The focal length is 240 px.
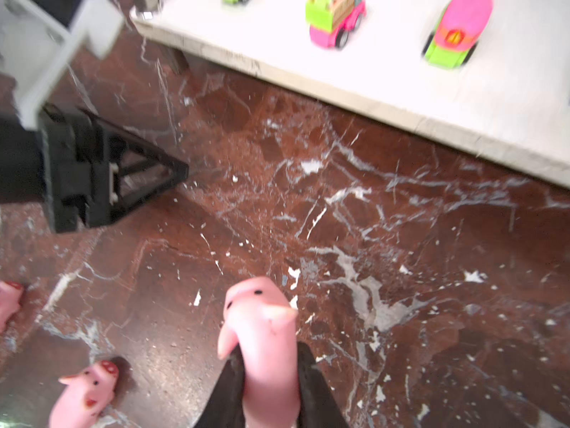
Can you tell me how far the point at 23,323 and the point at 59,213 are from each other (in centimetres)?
16.1

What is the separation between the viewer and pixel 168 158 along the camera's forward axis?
0.196 metres

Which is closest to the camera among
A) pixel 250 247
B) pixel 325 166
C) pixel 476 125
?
pixel 476 125

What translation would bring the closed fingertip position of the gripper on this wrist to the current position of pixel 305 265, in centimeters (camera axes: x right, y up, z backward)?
(2.5, 0.9, -11.7)

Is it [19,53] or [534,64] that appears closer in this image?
[19,53]

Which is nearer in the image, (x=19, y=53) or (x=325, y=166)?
(x=19, y=53)

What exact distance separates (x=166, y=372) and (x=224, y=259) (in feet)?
0.314

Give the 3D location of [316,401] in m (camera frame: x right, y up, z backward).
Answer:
(0.008, -0.047, -0.065)

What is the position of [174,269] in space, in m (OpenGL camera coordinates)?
(-0.103, -0.048, -0.217)

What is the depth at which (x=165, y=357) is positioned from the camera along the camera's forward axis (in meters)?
0.192

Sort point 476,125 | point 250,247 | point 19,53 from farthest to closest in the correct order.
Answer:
point 250,247 > point 476,125 > point 19,53

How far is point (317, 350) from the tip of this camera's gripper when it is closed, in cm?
11.0

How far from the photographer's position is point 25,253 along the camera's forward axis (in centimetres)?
23.4

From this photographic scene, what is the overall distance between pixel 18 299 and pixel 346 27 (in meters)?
0.374

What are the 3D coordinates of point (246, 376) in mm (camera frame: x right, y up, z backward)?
(-13, -51, -79)

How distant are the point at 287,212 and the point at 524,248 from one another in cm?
19.0

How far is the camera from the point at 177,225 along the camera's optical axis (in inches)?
9.13

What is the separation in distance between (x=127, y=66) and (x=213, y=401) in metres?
0.402

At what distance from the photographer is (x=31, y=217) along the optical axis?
0.813 ft

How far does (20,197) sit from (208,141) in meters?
0.162

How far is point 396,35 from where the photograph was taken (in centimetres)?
20.4

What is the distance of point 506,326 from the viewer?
187 millimetres

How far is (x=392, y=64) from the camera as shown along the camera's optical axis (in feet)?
0.638

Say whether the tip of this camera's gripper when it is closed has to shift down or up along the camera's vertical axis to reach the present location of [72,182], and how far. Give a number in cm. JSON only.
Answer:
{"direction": "up", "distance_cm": 6.9}

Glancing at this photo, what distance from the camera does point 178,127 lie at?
0.275 m

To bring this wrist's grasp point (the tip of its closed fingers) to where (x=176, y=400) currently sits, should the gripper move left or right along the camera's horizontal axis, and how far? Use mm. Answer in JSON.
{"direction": "left", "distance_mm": 77}

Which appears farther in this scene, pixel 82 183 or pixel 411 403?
pixel 411 403
